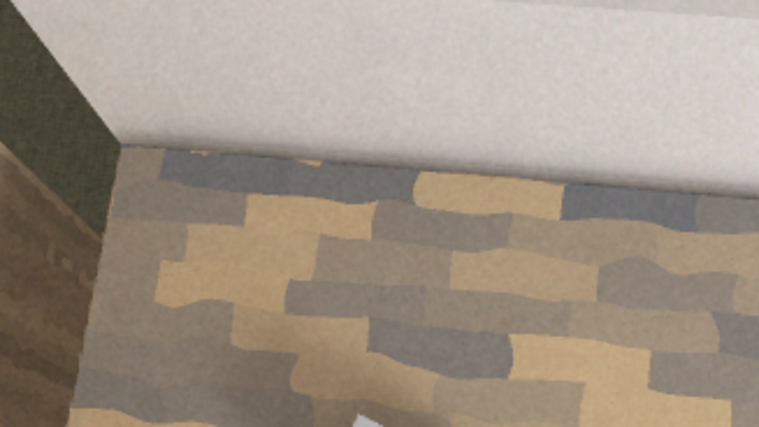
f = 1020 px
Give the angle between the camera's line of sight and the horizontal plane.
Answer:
Roughly 70°
